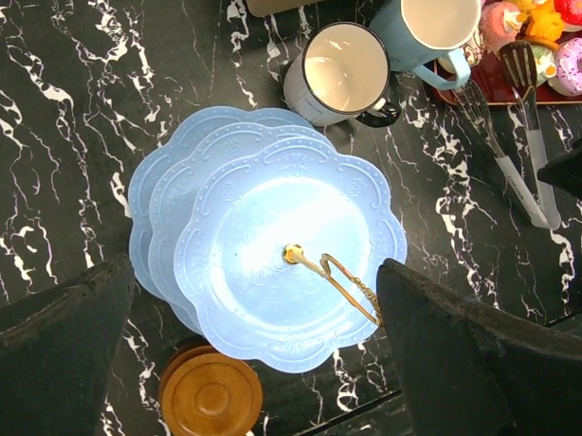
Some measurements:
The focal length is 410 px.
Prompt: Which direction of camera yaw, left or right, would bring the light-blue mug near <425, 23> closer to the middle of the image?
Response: Right.

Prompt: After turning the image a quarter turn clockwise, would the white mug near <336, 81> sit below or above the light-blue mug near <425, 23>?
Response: Above.

